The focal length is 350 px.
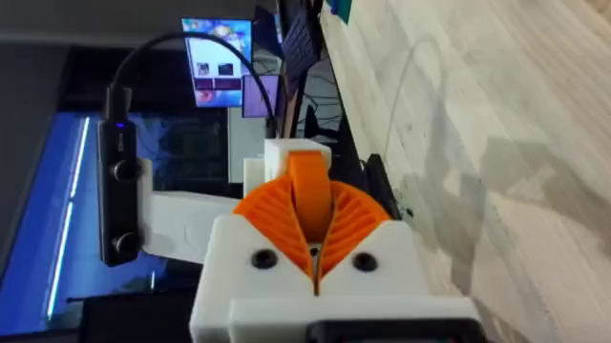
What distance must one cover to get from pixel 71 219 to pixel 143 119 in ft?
3.06

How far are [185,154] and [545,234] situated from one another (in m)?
2.91

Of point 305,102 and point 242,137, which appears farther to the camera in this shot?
point 242,137

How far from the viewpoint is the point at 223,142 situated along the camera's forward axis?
9.770 feet

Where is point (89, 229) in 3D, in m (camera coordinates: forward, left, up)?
(2.449, 1.548, -0.441)

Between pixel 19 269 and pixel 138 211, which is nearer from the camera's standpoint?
pixel 138 211

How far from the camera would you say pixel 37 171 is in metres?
2.49

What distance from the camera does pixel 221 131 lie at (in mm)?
3001

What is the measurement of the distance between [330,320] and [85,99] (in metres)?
3.38

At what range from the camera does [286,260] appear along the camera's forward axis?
0.455 feet

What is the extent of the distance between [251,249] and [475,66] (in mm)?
251

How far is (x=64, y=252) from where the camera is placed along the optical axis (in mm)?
2338

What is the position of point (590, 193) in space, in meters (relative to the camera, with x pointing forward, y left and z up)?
(0.202, -0.162, -0.016)

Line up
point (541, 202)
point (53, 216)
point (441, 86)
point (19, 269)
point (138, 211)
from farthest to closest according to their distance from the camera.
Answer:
point (53, 216) > point (19, 269) > point (441, 86) > point (138, 211) > point (541, 202)

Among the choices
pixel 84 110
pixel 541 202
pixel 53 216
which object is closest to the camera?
pixel 541 202

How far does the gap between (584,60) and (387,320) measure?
19.9 centimetres

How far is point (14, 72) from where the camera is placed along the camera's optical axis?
2.49 meters

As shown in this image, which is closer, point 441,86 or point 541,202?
point 541,202

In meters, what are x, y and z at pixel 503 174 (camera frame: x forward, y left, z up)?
(0.267, -0.148, -0.006)

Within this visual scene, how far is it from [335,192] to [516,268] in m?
0.17

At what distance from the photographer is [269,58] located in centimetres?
220.6

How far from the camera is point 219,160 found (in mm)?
2923

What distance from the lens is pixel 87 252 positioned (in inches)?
93.47
